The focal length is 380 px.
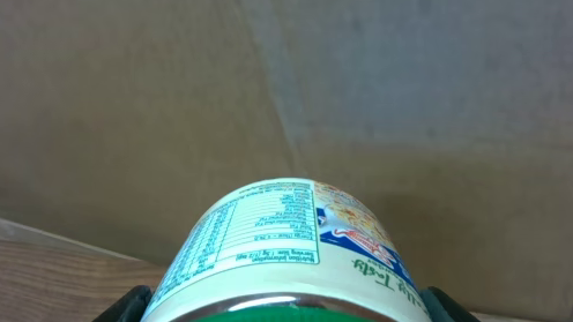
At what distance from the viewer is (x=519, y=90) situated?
141 mm

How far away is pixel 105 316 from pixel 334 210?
2.09 inches

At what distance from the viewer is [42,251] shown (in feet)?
1.420

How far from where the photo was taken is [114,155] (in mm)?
290

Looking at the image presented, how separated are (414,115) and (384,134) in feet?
0.058

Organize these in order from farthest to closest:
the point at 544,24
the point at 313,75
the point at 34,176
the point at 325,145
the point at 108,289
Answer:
the point at 34,176 > the point at 108,289 > the point at 325,145 > the point at 313,75 > the point at 544,24

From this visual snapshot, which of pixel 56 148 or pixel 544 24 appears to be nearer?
pixel 544 24

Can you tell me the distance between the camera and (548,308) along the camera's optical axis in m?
0.206

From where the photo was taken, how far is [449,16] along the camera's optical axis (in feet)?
0.442

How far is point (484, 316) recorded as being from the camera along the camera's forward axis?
0.228 metres

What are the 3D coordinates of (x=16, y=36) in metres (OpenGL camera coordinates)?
(-0.172, 0.079, -0.244)

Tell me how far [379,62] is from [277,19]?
47 millimetres

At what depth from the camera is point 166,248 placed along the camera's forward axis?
1.166ft

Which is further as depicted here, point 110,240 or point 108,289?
point 110,240

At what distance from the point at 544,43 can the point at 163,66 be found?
0.177 metres

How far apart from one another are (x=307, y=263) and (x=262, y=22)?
12.6cm

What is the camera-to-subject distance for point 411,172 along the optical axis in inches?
7.29

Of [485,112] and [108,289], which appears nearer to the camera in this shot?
[485,112]

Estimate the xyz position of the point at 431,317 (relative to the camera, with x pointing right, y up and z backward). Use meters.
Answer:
(0.032, -0.035, -0.081)

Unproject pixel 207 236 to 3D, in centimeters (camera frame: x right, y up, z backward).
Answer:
(-1.8, -1.7, -8.7)

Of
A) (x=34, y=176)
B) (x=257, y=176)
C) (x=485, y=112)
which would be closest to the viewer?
(x=485, y=112)

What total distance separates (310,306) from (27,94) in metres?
0.309

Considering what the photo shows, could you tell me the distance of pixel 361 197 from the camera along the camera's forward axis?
0.690 feet
